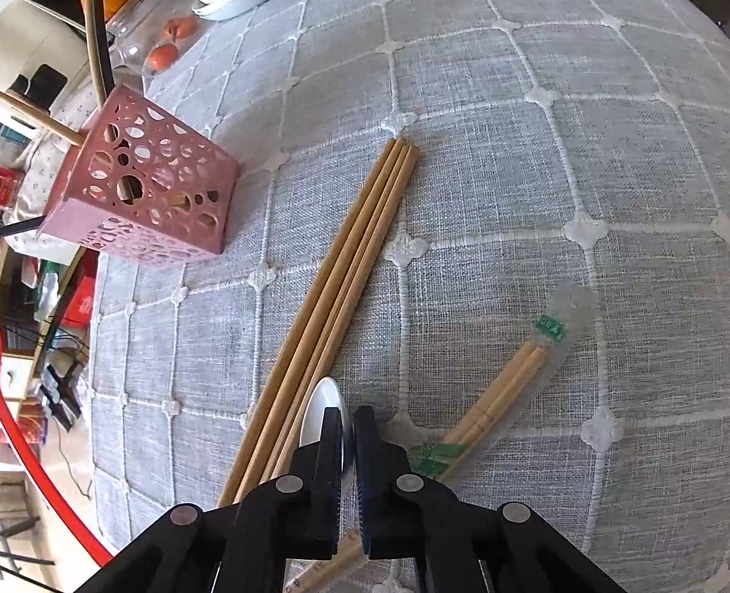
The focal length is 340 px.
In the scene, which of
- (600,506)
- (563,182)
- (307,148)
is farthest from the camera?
(307,148)

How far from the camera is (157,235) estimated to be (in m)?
0.149

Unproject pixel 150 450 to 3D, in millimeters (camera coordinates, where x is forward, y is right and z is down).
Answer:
(176, -141, 98)

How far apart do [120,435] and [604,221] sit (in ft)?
1.049

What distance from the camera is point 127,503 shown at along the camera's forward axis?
0.178 m

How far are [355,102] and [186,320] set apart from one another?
158 millimetres

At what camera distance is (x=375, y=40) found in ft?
0.573

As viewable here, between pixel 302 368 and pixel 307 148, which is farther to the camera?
pixel 307 148

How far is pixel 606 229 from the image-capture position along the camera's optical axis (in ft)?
0.330

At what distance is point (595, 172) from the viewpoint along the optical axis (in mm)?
107

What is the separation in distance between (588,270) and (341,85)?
0.165 meters

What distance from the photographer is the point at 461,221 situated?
0.416 feet

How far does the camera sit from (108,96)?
0.109 meters

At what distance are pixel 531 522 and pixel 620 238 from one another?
0.099 metres

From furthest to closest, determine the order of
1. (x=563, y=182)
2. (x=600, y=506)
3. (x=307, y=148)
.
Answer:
(x=307, y=148)
(x=563, y=182)
(x=600, y=506)

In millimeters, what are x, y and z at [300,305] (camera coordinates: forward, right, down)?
(149, -28, 4)

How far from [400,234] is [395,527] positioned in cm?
10.5

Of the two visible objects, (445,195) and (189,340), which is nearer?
(445,195)

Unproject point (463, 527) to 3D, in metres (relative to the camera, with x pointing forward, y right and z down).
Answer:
(0.056, 0.021, 0.047)

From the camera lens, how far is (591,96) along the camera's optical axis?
0.367 ft

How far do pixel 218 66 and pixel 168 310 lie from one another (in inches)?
9.52

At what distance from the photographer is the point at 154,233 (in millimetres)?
146

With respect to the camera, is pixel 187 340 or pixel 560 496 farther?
pixel 187 340
